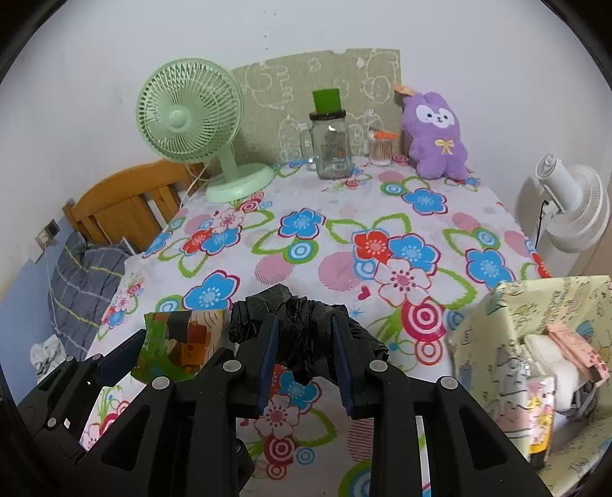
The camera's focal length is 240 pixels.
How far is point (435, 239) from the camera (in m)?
0.290
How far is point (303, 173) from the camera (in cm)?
50.9
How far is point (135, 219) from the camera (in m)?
0.732
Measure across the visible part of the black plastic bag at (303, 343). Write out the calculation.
Physical span ≈ 4.4 cm
Edges: (288, 368), (327, 304)
Apparent span = √((327 - 288)² + (368 - 304)²) = 75 px
